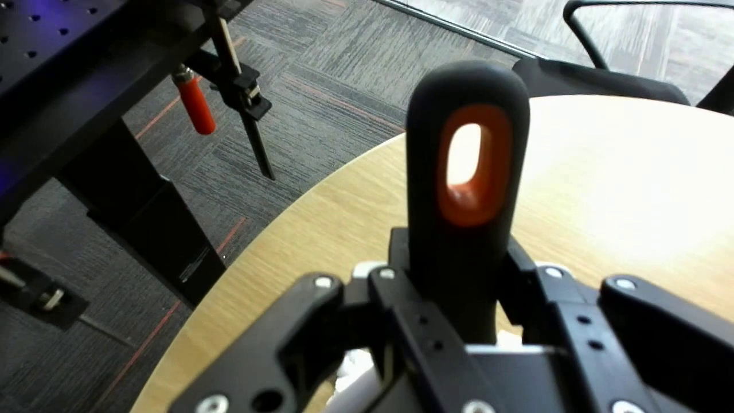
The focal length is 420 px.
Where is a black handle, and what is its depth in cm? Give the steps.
Location: (461, 246)
Edges: (407, 191), (514, 208)
Apparent size = √((514 − 407)² + (208 − 191)²) = 108 px
Real size ≈ 3.2 cm
Distance = focal length × real size / apparent size = 420 × 3.2 / 108 = 12.4 cm
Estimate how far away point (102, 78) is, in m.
0.28
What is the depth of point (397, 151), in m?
0.42
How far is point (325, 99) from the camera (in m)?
1.50
